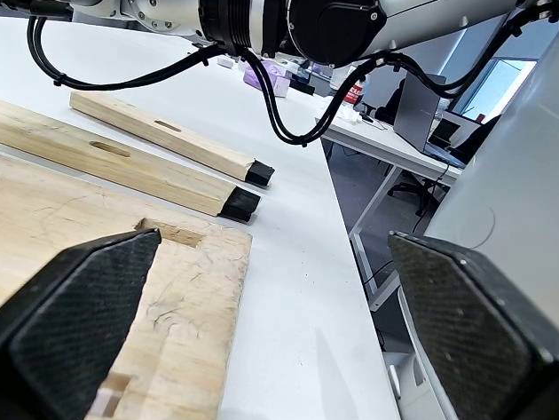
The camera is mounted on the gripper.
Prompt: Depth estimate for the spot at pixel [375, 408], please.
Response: About 6.2 in

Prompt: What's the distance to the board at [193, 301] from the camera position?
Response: About 5.8 in

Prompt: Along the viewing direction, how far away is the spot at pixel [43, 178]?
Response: About 6.8 in

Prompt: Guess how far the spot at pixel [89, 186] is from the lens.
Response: About 7.0 in

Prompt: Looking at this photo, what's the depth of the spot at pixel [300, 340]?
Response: About 6.6 in

